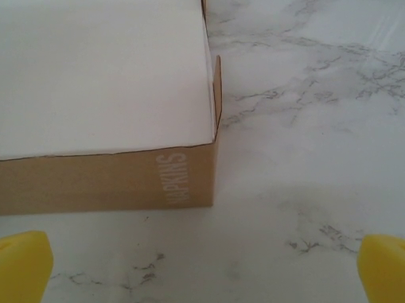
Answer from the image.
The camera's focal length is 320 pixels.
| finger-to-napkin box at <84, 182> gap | 74 mm. |
